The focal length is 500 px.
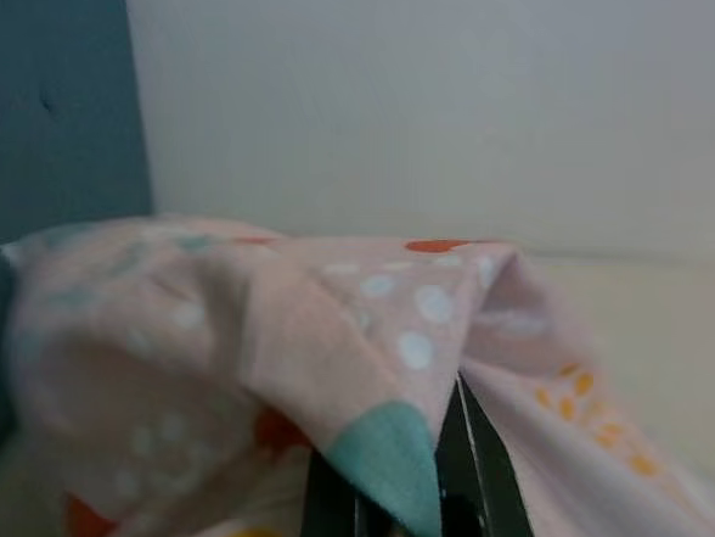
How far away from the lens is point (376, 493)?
0.064 metres

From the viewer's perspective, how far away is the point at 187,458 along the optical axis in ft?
0.365

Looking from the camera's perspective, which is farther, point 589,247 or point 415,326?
point 589,247

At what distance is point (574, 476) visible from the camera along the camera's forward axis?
112 millimetres

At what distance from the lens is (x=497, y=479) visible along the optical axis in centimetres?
6.8

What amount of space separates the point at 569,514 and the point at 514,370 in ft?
0.108

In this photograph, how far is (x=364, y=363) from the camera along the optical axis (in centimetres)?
7.1

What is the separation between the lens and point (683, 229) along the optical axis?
0.881 meters

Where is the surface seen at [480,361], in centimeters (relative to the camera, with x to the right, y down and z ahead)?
(3.0, 2.2, 11.9)

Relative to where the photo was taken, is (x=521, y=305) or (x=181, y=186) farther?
(x=181, y=186)

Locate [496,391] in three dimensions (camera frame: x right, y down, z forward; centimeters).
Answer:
(3.2, 2.8, 11.3)

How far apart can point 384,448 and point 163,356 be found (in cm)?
6.9

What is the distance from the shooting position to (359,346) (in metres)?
0.073

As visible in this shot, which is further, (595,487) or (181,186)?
(181,186)

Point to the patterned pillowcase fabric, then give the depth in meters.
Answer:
(372, 340), 0.074 meters

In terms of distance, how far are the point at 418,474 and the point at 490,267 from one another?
5.7 cm

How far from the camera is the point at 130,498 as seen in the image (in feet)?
0.415
